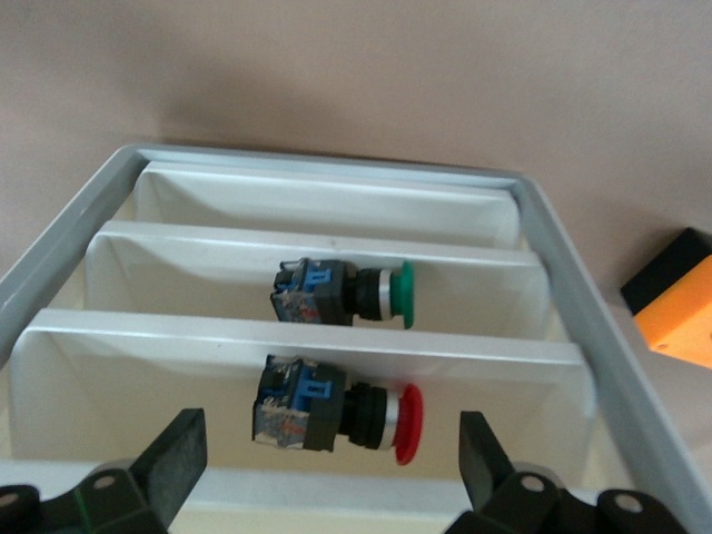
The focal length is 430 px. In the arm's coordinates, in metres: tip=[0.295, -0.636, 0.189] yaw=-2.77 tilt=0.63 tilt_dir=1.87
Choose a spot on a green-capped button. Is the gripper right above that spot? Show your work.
Green-capped button: pixel (340, 294)
Going straight down, the gripper lands at: (340, 349)
Offset right in the image ≈ -0.003 m
Offset up in the image ≈ -0.008 m (measured in the arm's xy plane; from this camera angle, the point appears above the landing spot)
Image right, in the arm's axes = (cos(yaw), sin(yaw)) = (cos(-2.77), sin(-2.77)) = (-0.932, -0.363)
Image up, in the arm's axes = (-sin(yaw), cos(yaw)) = (0.363, -0.932)
Move = offset right × image right + offset up × image up = -0.003 × (-0.932, -0.363) + (-0.008) × (0.363, -0.932) = (0.000, 0.009) m
New position = tip + move = (0.295, -0.636) + (0.000, 0.009) = (0.295, -0.627) m
Length of the move = √(0.000² + 0.009²) = 0.009 m
Lined up (within 0.02 m)? 0.009 < 0.02, so yes
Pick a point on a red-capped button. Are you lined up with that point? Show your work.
Red-capped button: pixel (333, 404)
Going straight down, the gripper lands at: (340, 349)
Offset right in the image ≈ -0.003 m
Offset up in the image ≈ -0.019 m
Image right, in the arm's axes = (cos(yaw), sin(yaw)) = (cos(-2.77), sin(-2.77)) = (-0.932, -0.363)
Image up, in the arm's axes = (-sin(yaw), cos(yaw)) = (0.363, -0.932)
Move = offset right × image right + offset up × image up = -0.003 × (-0.932, -0.363) + (-0.019) × (0.363, -0.932) = (-0.004, 0.019) m
New position = tip + move = (0.295, -0.636) + (-0.004, 0.019) = (0.291, -0.617) m
Length of the move = √((-0.004)² + 0.019²) = 0.019 m
Lined up (within 0.02 m)? 0.019 < 0.02, so yes
